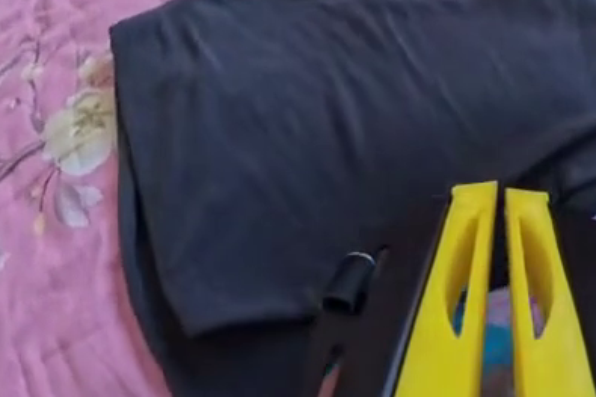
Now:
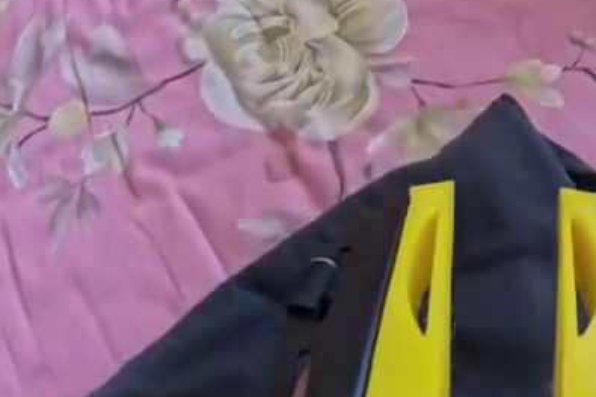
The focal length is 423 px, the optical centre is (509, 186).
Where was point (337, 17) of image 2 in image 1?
out of view
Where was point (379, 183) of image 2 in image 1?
out of view
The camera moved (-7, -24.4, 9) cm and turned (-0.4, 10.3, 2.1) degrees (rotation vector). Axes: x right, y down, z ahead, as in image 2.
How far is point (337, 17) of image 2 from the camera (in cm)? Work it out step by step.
Match in image 1: out of view, so can't triangulate
Depth ≈ 28.4 cm
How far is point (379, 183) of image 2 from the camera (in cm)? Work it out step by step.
Match in image 1: out of view, so can't triangulate
Depth ≈ 23.2 cm
